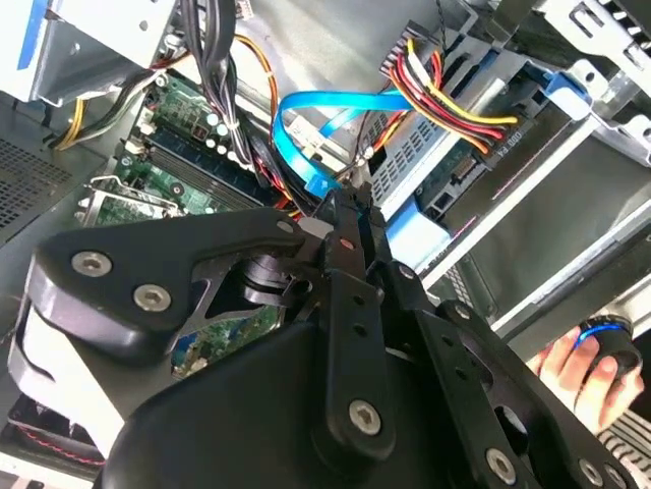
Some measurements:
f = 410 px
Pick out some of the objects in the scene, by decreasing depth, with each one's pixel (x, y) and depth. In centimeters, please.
1. green circuit board: [217, 341], 42.9 cm
2. green circuit board: [133, 170], 32.2 cm
3. green circuit board: [180, 106], 29.6 cm
4. black cable bundle: [106, 121], 29.6 cm
5. blue flat cable: [329, 128], 26.3 cm
6. black cable bundle: [305, 203], 26.0 cm
7. black cable bundle: [218, 72], 21.6 cm

